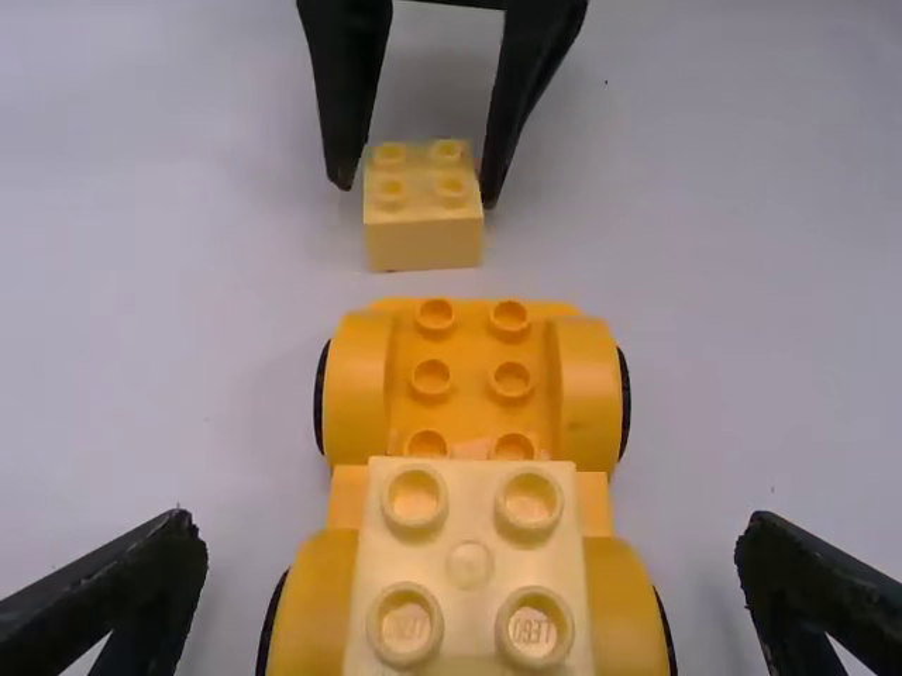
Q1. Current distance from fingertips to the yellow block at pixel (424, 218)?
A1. 8.5 cm.

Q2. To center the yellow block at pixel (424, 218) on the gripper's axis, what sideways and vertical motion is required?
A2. 1.1 cm to the left / 3.8 cm up.

